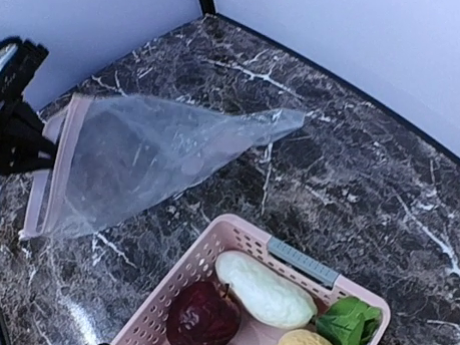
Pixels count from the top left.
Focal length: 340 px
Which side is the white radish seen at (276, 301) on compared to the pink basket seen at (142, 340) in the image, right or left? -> right
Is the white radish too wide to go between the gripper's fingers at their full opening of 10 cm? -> No.
